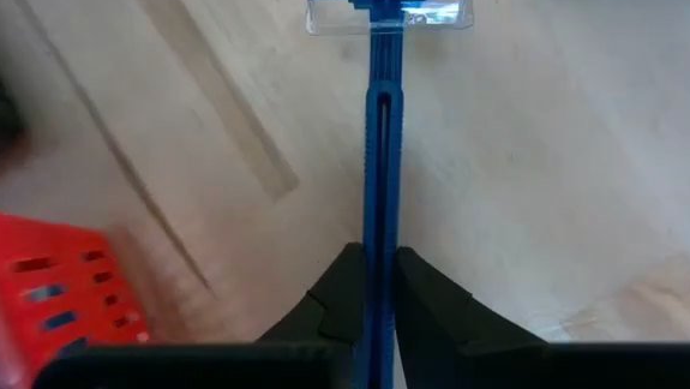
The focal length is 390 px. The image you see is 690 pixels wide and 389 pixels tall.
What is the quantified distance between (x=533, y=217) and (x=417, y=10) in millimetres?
71

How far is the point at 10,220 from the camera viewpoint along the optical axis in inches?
3.38

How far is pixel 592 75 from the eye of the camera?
0.388ft

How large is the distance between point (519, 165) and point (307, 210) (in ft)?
0.220

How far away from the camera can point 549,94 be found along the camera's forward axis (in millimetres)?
119

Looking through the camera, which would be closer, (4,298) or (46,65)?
(4,298)

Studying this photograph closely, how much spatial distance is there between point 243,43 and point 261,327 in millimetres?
91

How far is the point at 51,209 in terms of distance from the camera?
0.128 m

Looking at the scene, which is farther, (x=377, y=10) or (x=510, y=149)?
(x=510, y=149)

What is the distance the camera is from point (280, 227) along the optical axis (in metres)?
0.124

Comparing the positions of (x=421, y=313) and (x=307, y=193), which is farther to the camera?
(x=307, y=193)

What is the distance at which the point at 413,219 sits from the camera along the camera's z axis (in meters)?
0.122

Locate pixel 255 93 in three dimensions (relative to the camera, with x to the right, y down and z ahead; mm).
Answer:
(-29, -32, 124)

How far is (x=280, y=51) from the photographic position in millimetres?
123

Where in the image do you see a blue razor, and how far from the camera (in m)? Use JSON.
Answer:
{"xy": [383, 131], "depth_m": 0.100}

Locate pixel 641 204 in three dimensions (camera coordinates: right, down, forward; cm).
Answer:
(9.1, 0.3, 11.8)

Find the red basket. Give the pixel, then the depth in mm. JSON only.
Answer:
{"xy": [52, 283], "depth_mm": 90}

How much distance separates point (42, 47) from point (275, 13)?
0.079 metres

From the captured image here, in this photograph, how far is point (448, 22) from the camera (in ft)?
0.325
